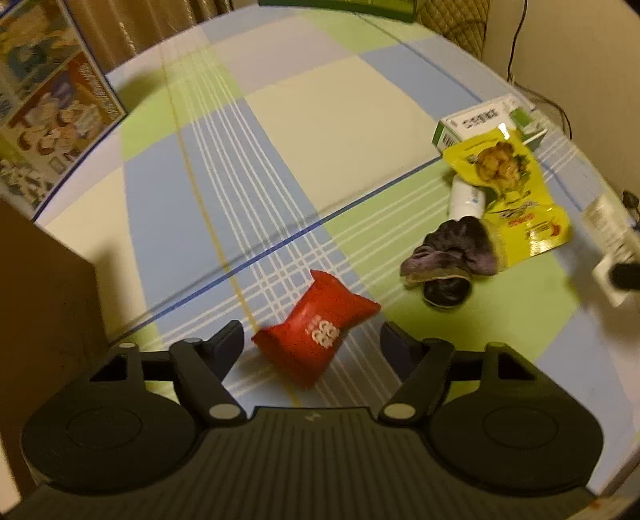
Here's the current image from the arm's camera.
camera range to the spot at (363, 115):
10.0 inches.
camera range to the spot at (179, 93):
11.5 inches.
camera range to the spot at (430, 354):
3.6 inches.
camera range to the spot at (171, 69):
12.7 inches.
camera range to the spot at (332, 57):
11.7 inches.
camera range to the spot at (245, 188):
9.0 inches.
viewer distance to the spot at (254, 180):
9.1 inches.
